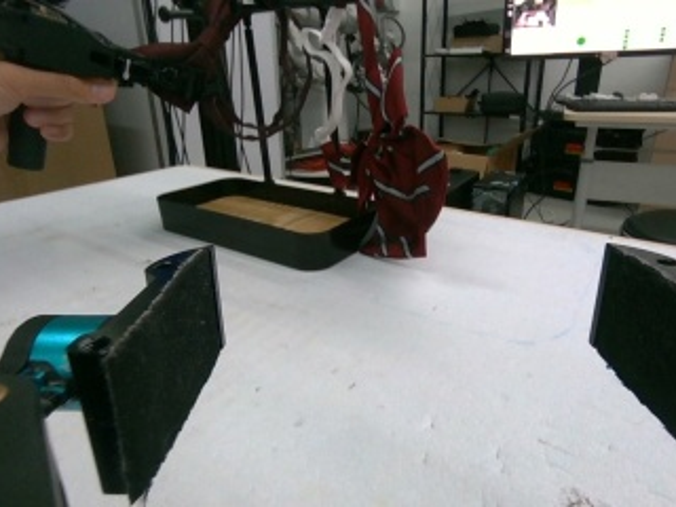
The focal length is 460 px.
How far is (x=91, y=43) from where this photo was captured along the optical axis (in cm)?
30.8

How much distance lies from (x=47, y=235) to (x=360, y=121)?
3334 millimetres

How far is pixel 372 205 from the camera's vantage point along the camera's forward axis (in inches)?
14.69

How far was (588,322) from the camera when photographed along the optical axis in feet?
0.849

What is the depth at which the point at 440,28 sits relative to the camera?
3152 millimetres

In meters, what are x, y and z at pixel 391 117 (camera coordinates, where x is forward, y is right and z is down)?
(0.298, 0.035, -0.089)

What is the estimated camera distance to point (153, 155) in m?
2.155

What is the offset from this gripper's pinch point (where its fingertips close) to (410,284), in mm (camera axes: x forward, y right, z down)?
(202, 36, 15)

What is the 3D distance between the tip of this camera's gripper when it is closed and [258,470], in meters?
0.108

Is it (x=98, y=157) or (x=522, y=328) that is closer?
(x=522, y=328)

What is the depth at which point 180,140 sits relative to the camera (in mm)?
1424

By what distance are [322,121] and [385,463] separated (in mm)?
3235

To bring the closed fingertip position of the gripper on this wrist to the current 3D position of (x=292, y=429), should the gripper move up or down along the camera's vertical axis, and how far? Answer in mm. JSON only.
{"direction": "down", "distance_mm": 68}

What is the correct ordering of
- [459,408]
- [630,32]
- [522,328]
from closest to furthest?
[459,408] → [522,328] → [630,32]

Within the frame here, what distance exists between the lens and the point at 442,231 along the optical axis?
408 mm

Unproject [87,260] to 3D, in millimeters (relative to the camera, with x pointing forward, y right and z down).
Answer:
(373, -199, 6)

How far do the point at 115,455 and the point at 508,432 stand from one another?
0.165 meters

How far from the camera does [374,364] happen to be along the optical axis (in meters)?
0.232

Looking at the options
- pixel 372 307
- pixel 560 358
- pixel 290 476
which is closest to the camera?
pixel 290 476

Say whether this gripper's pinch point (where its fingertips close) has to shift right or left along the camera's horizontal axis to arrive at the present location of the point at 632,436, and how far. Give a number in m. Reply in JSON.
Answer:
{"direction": "right", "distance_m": 0.105}

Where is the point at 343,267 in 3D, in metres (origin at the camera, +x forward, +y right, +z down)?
(0.343, 0.004, 0.010)

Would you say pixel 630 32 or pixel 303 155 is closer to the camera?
pixel 630 32

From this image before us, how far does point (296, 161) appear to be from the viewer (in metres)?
3.032

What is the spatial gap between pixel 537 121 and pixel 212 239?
9.307 feet

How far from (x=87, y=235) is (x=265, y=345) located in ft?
0.881

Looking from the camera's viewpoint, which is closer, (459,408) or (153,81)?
(459,408)

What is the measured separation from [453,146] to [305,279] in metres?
2.675
